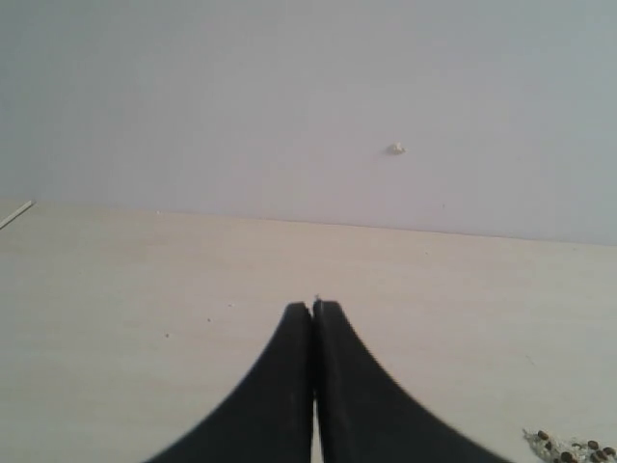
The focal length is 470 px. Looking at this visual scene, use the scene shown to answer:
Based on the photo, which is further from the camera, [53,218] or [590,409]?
[53,218]

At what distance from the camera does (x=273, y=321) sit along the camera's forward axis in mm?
487

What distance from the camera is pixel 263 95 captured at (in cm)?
63.8

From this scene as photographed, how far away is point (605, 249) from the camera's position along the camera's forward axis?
0.712 m

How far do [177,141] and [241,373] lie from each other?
37.1cm

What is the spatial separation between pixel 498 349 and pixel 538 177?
31.1cm

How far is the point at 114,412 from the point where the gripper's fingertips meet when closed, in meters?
0.315

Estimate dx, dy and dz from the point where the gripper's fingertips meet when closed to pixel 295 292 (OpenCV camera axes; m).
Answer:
(-0.014, 0.062, 0.419)

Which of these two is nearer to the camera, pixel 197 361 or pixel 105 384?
pixel 105 384

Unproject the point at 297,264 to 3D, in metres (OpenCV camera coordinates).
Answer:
(-0.012, 0.069, 0.597)

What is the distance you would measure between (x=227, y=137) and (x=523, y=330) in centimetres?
44.0

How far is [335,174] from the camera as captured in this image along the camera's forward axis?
27.06 inches

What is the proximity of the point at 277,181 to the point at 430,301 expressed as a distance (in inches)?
11.02

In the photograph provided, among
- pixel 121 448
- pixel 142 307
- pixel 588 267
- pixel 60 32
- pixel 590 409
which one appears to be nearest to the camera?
pixel 121 448

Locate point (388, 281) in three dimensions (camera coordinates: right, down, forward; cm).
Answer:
(9.9, 8.7, 57.9)

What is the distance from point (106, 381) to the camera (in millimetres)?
396

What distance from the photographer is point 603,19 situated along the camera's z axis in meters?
0.585

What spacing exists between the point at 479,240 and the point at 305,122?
12.32 inches

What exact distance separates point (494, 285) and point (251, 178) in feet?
1.172

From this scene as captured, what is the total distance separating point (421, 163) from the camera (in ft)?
2.219

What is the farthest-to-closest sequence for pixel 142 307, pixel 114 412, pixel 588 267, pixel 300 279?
pixel 588 267 > pixel 300 279 > pixel 142 307 > pixel 114 412

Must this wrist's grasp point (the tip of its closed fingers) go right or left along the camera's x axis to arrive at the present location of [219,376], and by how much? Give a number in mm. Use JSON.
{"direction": "left", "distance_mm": 77}

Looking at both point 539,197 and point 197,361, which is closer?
point 197,361

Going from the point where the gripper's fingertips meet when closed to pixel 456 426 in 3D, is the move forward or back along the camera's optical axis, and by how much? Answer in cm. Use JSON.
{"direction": "forward", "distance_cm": 26.0}

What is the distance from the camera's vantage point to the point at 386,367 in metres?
0.436

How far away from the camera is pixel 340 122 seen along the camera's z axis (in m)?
0.652

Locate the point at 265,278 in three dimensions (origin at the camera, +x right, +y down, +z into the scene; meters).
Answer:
(-0.049, 0.081, 0.563)
